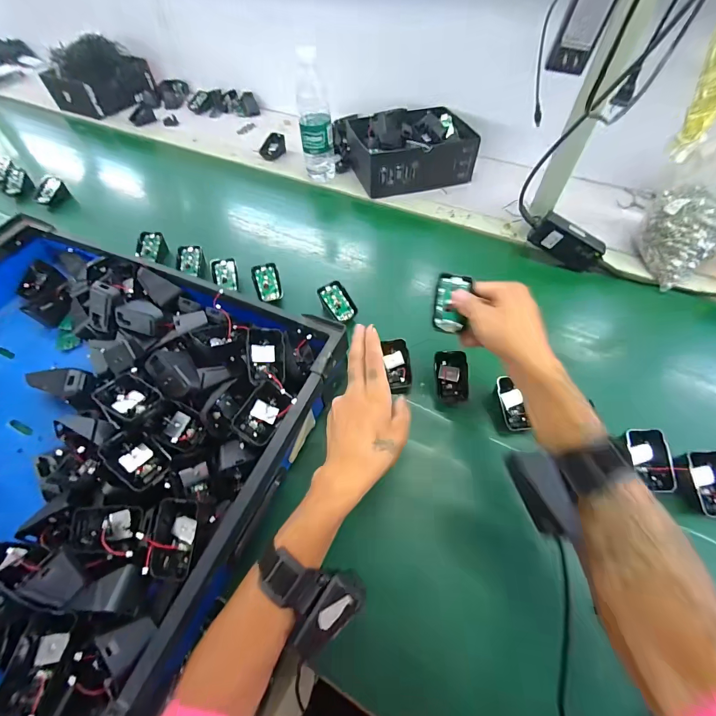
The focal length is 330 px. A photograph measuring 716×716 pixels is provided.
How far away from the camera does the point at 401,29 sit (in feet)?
2.756

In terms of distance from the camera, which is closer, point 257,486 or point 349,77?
point 257,486

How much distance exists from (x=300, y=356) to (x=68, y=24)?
6.101 feet

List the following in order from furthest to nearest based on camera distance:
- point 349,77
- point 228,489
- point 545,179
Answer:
1. point 349,77
2. point 545,179
3. point 228,489

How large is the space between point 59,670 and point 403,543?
383mm

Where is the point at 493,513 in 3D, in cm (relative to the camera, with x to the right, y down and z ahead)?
(18.6, 21.2, 45.6)

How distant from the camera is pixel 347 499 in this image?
0.979 feet

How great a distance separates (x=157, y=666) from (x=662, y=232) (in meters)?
0.848

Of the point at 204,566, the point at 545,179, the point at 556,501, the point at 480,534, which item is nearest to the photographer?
the point at 556,501

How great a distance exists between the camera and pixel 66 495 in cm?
38.2

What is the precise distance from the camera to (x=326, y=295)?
533 millimetres

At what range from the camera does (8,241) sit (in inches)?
21.91

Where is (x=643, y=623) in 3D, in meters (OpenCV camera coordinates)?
(0.192, 0.178, 0.224)

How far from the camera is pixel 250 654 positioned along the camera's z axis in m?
0.270

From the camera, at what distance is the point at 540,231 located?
0.561 meters

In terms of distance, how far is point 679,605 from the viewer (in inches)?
8.34

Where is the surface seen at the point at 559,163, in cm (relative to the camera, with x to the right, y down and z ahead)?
(31.5, -30.3, 52.0)

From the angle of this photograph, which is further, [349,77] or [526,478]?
[349,77]

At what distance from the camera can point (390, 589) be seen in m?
0.470

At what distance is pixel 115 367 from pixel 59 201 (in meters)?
0.636

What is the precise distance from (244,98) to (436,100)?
558 millimetres

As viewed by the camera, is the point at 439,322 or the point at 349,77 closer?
the point at 439,322

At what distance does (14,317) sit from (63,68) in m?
0.917
